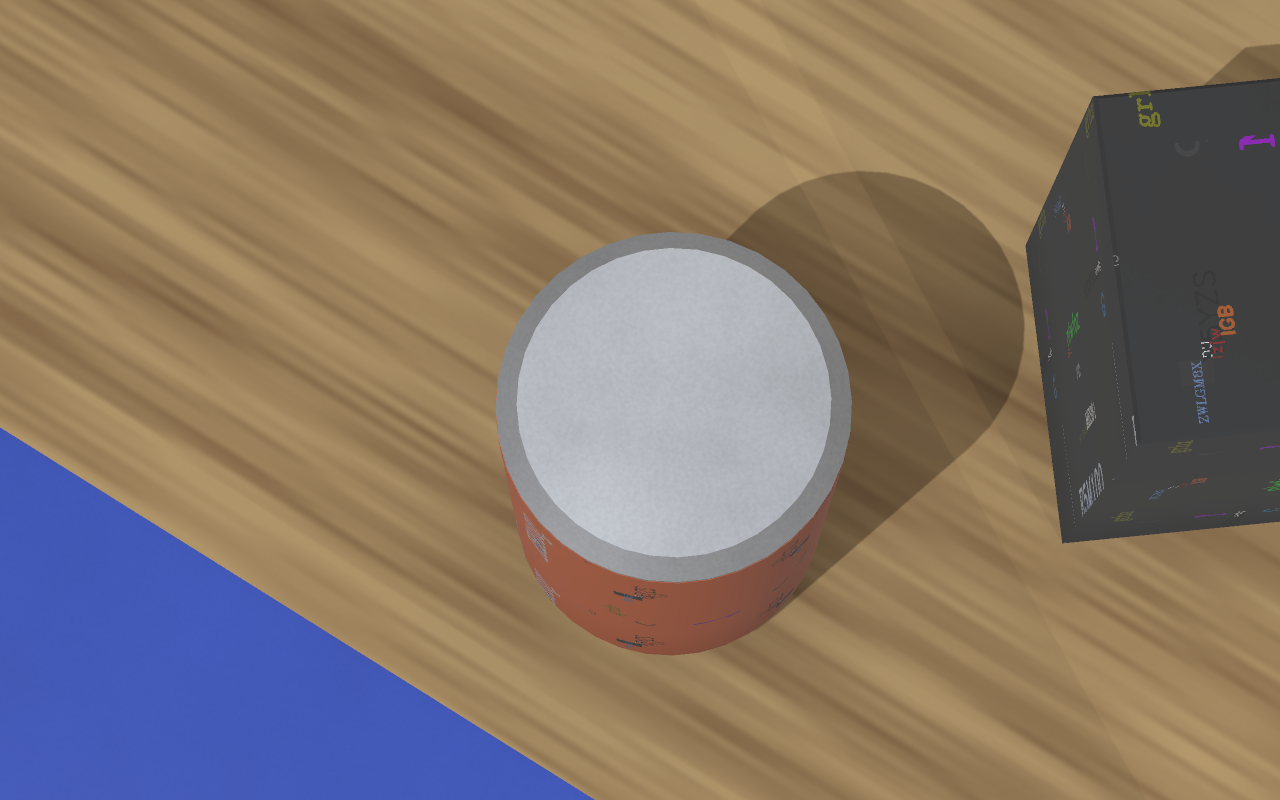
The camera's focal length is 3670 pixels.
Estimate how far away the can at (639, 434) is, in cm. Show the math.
Real size: about 6.5 cm
Edge pixels: (496, 399), (836, 484)
Size in pixels = sqrt((836 - 496)^2 + (484 - 399)^2) = 350 px
Distance from the camera = focal length * real size / size in pixels = 3670 * 6.5 / 350 = 68.2 cm
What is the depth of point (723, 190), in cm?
80.9
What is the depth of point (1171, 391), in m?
0.675
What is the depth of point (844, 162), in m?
0.811
